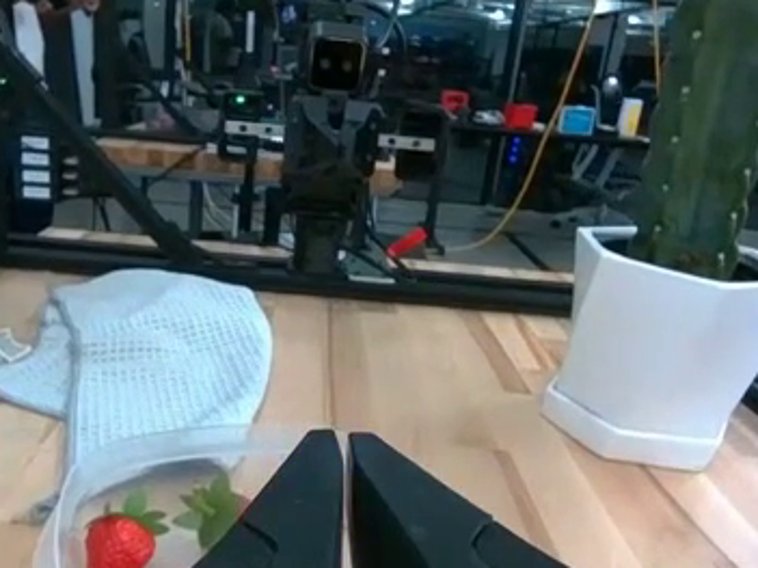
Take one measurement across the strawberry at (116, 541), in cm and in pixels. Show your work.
Actual span: about 2.9 cm
Edges: (95, 520), (141, 566)
Span in pixels = sqrt((141 - 95)^2 + (566 - 520)^2) = 65 px
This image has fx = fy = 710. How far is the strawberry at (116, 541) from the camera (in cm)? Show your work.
Depth = focal length * actual span / span in pixels = 710 * 2.9 / 65 = 31.7 cm
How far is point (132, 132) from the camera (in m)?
1.87
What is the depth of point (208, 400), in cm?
47.8
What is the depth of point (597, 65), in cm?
393.3
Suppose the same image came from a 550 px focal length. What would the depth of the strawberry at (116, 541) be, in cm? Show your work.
Depth = focal length * actual span / span in pixels = 550 * 2.9 / 65 = 24.5 cm
